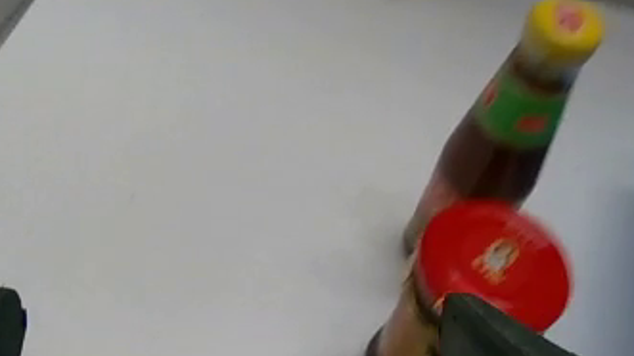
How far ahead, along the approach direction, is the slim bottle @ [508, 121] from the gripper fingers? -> Estimated 0.181 m.
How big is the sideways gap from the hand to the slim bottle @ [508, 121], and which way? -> My estimate is 0.124 m to the right.
